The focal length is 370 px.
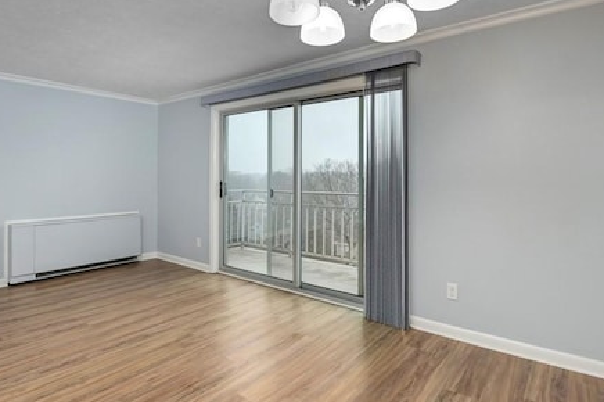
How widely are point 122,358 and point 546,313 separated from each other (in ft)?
9.38

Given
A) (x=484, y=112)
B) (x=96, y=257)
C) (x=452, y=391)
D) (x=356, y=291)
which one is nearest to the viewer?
(x=452, y=391)

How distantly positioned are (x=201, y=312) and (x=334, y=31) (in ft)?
8.75

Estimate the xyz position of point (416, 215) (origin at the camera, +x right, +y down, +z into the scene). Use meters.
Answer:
(0.93, 0.11, 3.03)

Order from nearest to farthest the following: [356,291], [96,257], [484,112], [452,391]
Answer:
[452,391], [484,112], [356,291], [96,257]

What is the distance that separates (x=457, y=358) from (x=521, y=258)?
0.81m

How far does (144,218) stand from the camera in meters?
5.34

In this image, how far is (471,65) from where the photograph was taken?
107 inches

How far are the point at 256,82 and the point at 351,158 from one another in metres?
1.44

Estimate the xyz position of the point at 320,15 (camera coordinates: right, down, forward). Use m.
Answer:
(0.09, -0.89, 1.70)

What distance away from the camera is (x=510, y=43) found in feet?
8.38

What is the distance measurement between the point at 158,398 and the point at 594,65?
10.8 ft

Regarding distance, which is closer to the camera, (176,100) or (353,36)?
(353,36)

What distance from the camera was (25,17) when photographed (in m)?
2.46

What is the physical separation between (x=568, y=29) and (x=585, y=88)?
401 mm

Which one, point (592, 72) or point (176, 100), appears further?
point (176, 100)

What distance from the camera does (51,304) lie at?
11.6 feet

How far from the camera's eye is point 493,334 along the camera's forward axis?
275cm

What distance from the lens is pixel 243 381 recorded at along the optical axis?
228cm

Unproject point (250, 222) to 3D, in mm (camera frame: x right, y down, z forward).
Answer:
(-665, 256, 4662)

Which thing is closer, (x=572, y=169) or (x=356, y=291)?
(x=572, y=169)

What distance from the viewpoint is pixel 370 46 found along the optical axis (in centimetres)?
311

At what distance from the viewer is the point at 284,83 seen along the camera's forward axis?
368 centimetres
